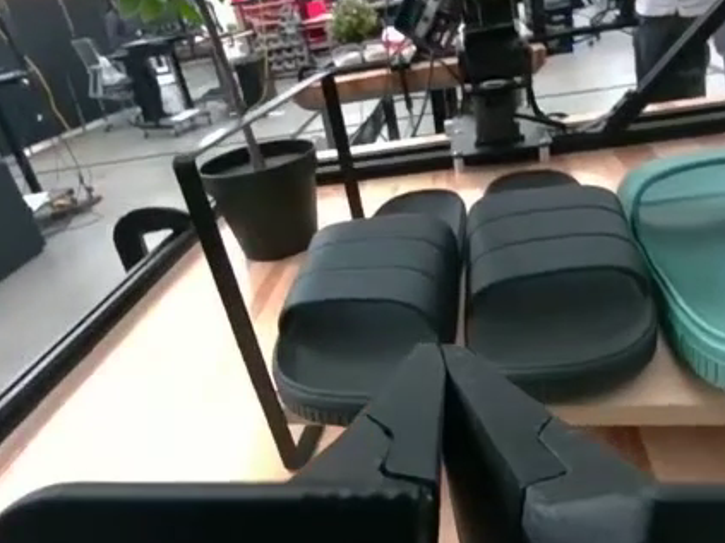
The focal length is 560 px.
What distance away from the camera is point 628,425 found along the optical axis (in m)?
0.257

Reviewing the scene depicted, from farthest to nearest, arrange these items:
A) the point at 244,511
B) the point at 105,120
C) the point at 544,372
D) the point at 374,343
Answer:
the point at 105,120 > the point at 374,343 > the point at 544,372 > the point at 244,511

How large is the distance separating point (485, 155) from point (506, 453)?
68.1 cm

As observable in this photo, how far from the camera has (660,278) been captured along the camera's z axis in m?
0.286

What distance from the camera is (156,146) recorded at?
17.194 ft

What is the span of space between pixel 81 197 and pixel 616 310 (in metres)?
4.570

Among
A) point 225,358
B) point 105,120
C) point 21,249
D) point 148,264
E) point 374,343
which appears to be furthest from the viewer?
point 105,120

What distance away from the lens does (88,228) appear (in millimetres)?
3918

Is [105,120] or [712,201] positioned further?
[105,120]

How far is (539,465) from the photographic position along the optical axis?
6.1 cm

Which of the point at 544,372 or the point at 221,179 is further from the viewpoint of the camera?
the point at 221,179

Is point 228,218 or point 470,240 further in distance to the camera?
point 228,218

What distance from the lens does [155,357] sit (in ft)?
1.509

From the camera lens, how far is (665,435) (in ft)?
0.889

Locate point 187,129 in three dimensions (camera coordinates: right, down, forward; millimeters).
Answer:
(-1701, -1393, 5560)

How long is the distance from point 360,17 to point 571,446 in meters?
2.476

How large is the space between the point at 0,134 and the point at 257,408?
449.9cm

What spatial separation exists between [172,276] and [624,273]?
47.5 cm

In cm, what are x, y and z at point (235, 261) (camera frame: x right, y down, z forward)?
(-13.5, -1.1, 60.9)

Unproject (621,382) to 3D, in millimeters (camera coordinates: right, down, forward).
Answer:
(123, 53, 255)

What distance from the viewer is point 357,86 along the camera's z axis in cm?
181.3

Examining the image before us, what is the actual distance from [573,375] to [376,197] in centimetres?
48.3

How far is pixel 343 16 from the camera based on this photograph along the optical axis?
7.600 ft
